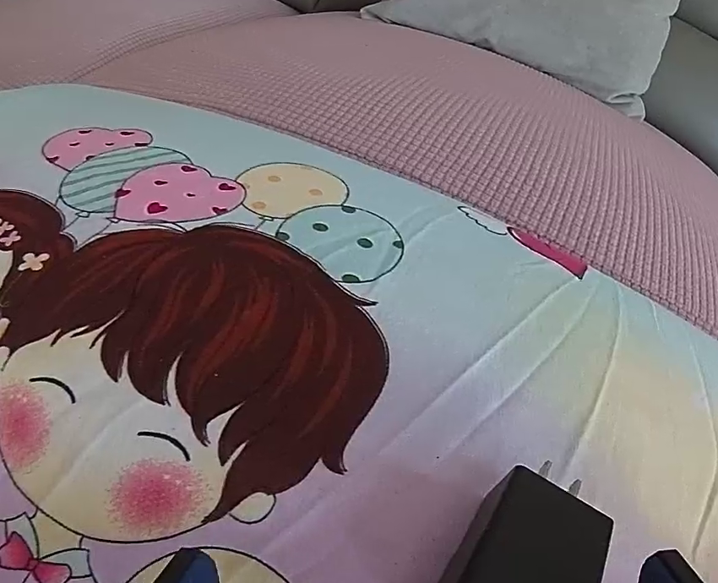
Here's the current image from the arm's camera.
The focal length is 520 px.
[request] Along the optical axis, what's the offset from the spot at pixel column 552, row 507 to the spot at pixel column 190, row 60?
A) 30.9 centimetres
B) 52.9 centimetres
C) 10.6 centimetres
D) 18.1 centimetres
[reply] A) 30.9 centimetres
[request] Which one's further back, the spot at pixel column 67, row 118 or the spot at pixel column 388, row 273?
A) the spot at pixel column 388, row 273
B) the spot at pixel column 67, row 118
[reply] B) the spot at pixel column 67, row 118
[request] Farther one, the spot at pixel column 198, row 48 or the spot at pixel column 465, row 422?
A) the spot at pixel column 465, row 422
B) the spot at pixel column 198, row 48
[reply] B) the spot at pixel column 198, row 48
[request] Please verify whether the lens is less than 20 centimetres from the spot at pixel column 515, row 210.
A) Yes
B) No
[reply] B) No
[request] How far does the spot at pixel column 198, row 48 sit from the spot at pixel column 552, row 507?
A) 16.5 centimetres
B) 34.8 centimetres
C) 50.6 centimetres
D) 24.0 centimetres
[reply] C) 50.6 centimetres
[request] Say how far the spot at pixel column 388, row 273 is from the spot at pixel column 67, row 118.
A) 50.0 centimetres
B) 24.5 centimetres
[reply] B) 24.5 centimetres
